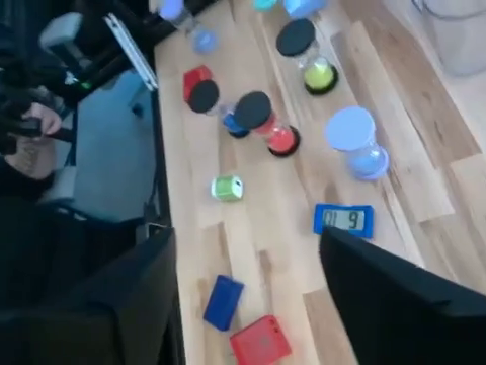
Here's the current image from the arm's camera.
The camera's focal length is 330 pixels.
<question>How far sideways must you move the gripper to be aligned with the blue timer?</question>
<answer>Right 13.1cm</answer>
